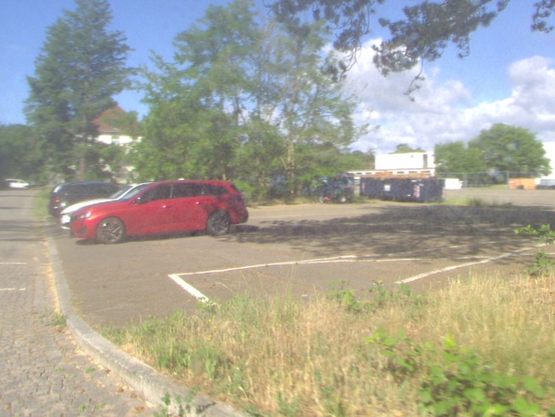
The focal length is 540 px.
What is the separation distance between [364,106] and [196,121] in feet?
32.9

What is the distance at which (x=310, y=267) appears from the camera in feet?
29.1

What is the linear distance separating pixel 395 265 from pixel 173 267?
3.74 m

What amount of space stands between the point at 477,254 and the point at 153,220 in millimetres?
7607

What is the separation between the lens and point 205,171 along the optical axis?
24.6m

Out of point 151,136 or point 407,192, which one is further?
point 407,192

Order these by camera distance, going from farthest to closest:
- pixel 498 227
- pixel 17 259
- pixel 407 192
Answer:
pixel 407 192 > pixel 498 227 > pixel 17 259

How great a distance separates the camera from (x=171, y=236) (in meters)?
14.1

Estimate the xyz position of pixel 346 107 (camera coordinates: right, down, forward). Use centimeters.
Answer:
(352, -491, 2704)

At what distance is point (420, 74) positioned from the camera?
12090 mm

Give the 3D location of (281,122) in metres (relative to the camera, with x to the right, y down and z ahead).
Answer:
(0.21, -4.98, 32.24)

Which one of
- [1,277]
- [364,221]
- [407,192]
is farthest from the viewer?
[407,192]

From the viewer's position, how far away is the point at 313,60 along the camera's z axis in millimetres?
28034

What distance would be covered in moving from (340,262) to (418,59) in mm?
6176

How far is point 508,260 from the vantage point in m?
9.29

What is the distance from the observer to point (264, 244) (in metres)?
12.2

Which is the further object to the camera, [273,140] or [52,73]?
[52,73]

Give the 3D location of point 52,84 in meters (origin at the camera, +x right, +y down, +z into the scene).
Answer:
(-33.48, -17.67, 79.00)

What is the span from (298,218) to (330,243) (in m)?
6.31

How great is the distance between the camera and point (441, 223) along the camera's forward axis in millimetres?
15585

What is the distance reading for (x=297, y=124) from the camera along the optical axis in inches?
1284

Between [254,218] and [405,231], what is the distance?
6.33 metres

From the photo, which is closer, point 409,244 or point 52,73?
point 409,244
